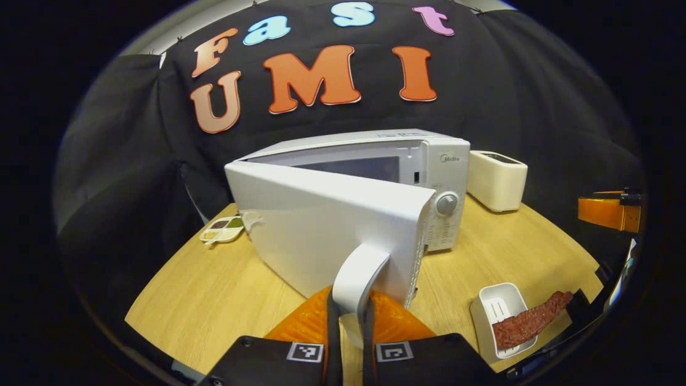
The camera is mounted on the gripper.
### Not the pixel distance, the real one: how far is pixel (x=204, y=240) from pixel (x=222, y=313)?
About 0.331 meters.

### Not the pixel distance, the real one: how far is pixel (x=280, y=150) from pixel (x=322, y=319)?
About 0.310 meters.

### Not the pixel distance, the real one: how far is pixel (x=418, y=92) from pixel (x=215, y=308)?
About 0.975 meters.

